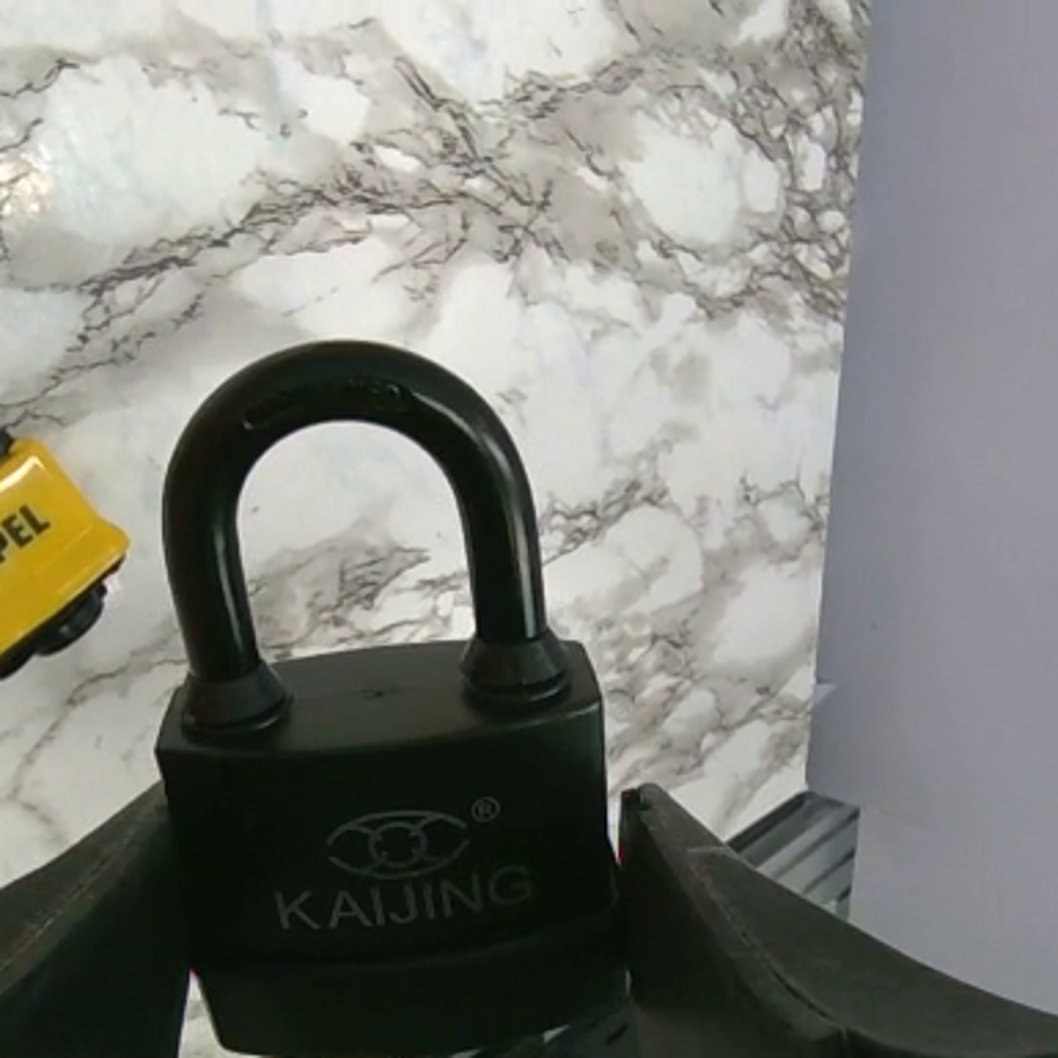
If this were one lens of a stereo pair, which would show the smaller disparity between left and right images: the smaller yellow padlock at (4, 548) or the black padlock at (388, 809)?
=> the smaller yellow padlock
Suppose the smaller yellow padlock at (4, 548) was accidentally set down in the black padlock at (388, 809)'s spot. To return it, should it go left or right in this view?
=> left
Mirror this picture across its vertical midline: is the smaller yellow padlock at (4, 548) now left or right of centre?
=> right
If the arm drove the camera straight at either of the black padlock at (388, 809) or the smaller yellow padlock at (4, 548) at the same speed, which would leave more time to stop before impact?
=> the smaller yellow padlock
